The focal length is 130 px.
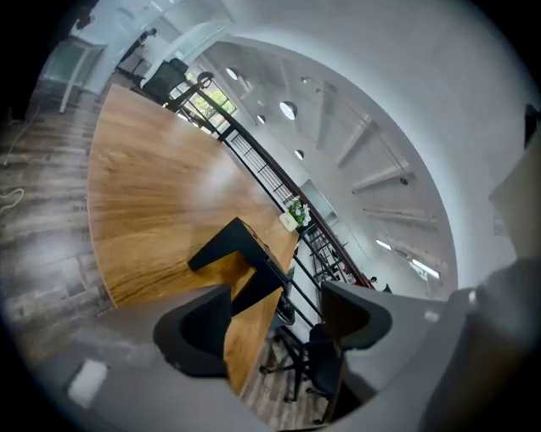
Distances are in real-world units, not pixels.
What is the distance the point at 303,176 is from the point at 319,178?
0.759m

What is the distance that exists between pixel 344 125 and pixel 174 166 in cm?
441.7

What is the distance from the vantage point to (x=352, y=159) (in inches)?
152.02

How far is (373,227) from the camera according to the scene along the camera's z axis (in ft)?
15.494

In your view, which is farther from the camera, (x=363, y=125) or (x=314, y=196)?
(x=314, y=196)

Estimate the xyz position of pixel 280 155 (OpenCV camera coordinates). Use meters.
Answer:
(0.477, -2.887, 5.785)

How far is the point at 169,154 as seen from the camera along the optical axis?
306 mm

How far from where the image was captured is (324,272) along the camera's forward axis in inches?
97.98

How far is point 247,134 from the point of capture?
43.28 inches

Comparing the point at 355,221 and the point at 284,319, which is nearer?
the point at 284,319

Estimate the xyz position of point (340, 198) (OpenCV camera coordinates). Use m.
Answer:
(3.062, -0.784, 5.128)

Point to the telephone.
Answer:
[242, 254]

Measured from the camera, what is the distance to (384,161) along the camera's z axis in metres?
2.669

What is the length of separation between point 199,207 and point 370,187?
5.339 meters

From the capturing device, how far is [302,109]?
3738 mm

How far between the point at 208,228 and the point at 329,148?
566.7cm

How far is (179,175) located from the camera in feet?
0.979

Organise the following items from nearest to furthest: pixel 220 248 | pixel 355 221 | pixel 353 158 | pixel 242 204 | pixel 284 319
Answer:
pixel 220 248
pixel 242 204
pixel 284 319
pixel 353 158
pixel 355 221
